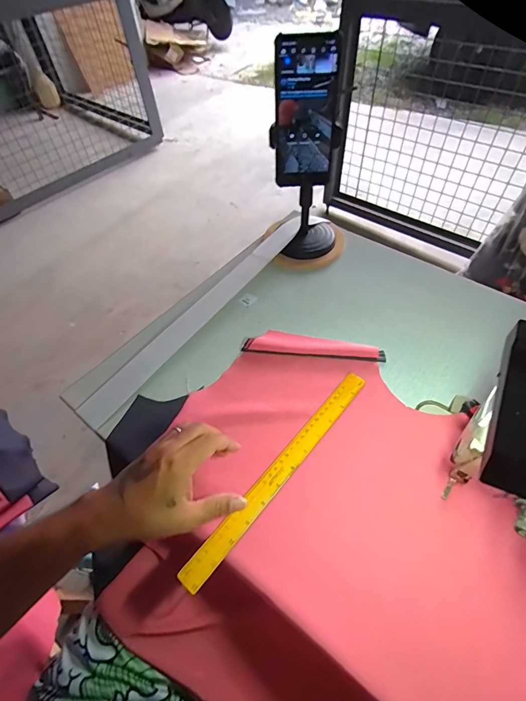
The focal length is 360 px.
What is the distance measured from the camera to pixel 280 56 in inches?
17.05

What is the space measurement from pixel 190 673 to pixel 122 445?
268mm

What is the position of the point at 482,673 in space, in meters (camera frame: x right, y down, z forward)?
(0.186, 0.275, 0.309)

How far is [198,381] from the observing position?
496 millimetres

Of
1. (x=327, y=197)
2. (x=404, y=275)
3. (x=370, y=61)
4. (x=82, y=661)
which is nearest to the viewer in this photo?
(x=82, y=661)

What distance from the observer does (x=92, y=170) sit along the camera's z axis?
2306 millimetres

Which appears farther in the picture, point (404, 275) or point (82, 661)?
point (404, 275)

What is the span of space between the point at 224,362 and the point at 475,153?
150.5cm

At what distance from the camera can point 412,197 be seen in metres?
1.699

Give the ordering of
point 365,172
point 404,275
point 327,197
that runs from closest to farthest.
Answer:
point 404,275 < point 365,172 < point 327,197

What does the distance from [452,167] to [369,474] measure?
5.182 ft

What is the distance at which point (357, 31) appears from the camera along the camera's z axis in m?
1.421

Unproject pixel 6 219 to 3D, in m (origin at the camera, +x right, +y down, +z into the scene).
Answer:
(-1.466, -0.751, 2.078)

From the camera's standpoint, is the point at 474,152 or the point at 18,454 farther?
the point at 474,152

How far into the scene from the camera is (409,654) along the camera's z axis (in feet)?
1.068

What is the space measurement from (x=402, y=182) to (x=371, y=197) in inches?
7.30

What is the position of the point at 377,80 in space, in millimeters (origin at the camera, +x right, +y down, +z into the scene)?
(467, -1102, 1484)

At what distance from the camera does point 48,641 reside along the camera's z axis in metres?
0.573

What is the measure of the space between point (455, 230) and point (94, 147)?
215.9cm

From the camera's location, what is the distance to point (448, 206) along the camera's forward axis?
5.315 feet

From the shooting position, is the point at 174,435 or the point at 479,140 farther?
the point at 479,140

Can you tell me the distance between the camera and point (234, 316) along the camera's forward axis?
55.6 cm

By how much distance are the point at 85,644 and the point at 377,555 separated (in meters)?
0.347
